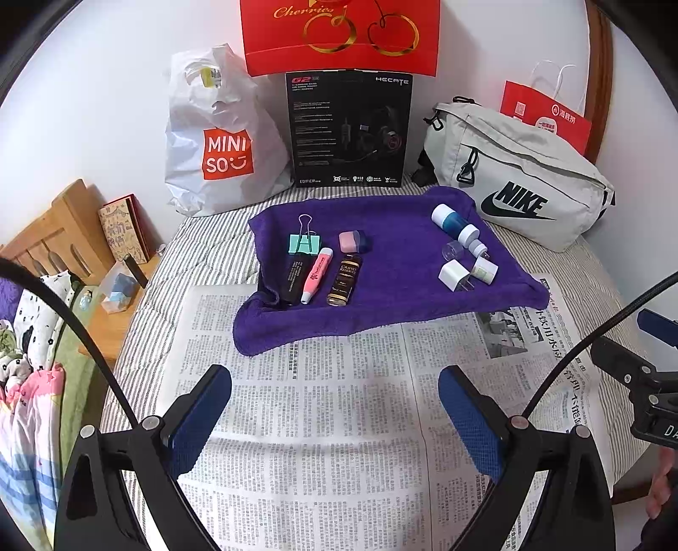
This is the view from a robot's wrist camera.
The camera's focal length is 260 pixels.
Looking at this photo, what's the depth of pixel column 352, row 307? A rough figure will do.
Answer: 10 in.
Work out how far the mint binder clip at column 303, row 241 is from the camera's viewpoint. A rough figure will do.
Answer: 14 in.
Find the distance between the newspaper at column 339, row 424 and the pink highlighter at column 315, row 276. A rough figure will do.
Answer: 7 in.
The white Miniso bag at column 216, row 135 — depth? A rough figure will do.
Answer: 12 in.
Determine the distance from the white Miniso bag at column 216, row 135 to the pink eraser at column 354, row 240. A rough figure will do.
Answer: 11 in.
